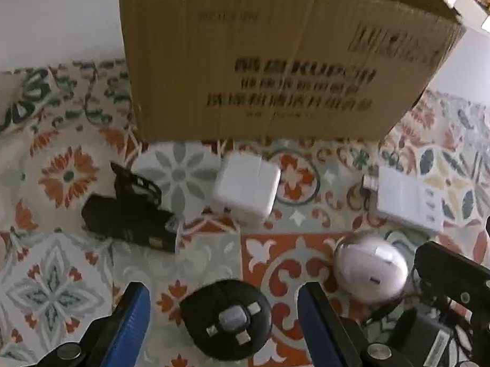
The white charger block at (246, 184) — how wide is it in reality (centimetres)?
approximately 4.3 cm

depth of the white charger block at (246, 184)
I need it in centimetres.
approximately 22.8 cm

